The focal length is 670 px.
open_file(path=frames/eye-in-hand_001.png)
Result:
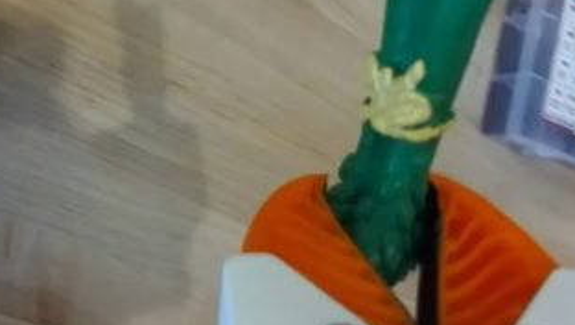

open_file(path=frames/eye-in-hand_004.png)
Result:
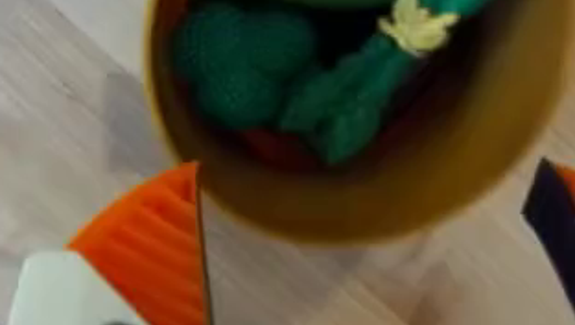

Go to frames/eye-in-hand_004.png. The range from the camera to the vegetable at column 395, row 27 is 27 centimetres.
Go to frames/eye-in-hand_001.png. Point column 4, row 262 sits 32 centimetres from the camera.
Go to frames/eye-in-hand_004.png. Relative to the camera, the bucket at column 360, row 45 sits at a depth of 28 centimetres.
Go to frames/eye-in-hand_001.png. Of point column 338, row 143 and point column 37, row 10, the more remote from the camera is point column 338, row 143.
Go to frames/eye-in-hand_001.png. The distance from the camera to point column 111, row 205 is 35 centimetres.
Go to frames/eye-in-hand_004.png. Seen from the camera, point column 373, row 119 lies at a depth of 28 centimetres.
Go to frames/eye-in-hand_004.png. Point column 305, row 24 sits 27 centimetres from the camera.
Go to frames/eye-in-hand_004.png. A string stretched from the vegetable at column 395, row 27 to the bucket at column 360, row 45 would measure 2 centimetres.
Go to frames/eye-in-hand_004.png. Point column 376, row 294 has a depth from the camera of 35 centimetres.
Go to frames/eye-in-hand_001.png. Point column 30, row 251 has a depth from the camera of 32 centimetres.
